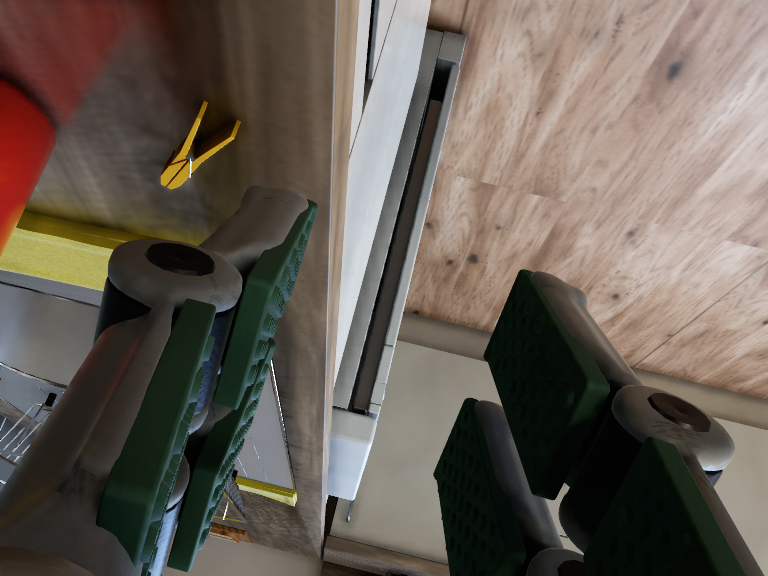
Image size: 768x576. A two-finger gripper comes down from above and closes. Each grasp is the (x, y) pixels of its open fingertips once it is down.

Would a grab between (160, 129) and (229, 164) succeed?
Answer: Yes

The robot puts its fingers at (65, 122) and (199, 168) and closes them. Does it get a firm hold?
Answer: No

